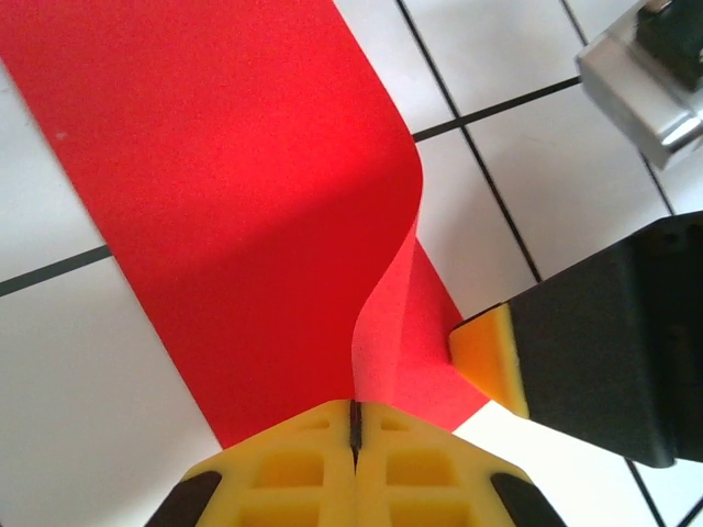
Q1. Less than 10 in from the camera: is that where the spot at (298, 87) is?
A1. Yes

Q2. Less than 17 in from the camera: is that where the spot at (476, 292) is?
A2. Yes

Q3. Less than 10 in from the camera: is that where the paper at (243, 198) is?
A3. Yes

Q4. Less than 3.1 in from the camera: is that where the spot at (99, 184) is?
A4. No

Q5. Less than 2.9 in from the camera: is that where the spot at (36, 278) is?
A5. No

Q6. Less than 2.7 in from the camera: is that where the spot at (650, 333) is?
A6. No

